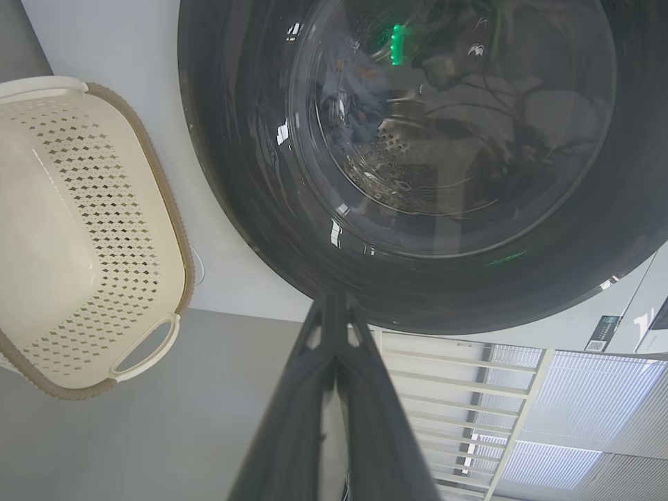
Is the separation between pixel [105, 436] and the camera under 22 centimetres? Answer yes or no. no
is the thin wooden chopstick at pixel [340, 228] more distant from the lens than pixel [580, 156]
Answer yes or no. not found
Please compute the straight-line distance between pixel [346, 193] and pixel [66, 305]. about 38.5 centimetres
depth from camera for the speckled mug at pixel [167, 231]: speckled mug not found
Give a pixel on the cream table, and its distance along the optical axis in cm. not found
